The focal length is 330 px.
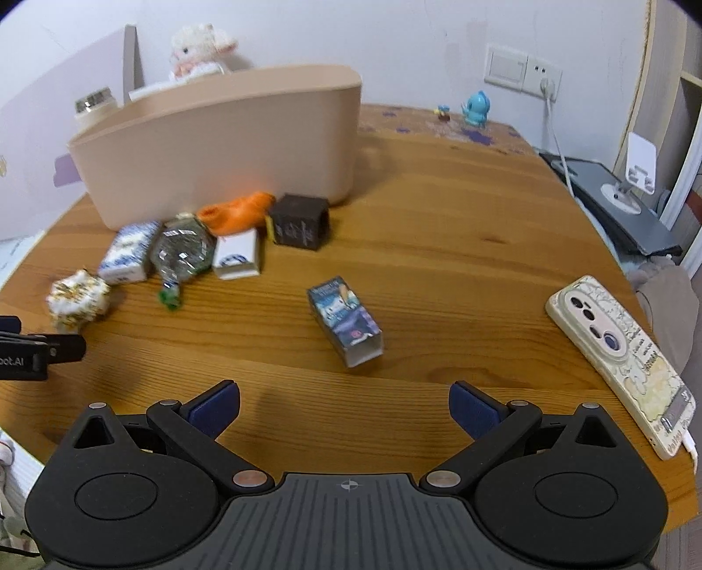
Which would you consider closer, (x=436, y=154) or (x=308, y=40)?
(x=436, y=154)

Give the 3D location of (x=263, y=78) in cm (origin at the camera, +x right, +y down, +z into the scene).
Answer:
(-11.0, -28.4, 32.5)

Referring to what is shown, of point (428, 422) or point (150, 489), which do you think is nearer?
point (150, 489)

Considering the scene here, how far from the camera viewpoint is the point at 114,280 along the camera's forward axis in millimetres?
218

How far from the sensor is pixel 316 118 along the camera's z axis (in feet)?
0.699

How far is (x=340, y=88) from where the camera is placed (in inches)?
7.81

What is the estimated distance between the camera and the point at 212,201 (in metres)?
0.255

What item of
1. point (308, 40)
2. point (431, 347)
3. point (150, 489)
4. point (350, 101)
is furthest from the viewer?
point (308, 40)

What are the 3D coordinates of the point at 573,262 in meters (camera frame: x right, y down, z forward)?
(0.204, -0.040, 0.250)

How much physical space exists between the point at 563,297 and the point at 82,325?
36.8 centimetres

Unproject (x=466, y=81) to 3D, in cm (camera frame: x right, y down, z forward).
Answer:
(22.6, -44.4, 50.6)

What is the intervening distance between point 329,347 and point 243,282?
85mm

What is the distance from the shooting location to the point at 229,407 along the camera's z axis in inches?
4.40

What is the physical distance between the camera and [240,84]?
325 mm

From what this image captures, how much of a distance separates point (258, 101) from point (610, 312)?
0.308 m

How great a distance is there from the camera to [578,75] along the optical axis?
16.75 inches

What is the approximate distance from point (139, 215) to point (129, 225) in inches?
0.81

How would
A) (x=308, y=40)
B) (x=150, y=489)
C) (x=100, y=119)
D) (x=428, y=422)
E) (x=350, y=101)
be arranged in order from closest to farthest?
(x=150, y=489) < (x=428, y=422) < (x=350, y=101) < (x=100, y=119) < (x=308, y=40)

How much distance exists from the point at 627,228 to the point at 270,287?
54.1cm

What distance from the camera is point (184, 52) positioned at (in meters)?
0.406

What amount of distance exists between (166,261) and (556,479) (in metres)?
0.254

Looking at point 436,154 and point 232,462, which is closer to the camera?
point 232,462

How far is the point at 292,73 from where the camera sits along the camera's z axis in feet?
1.065
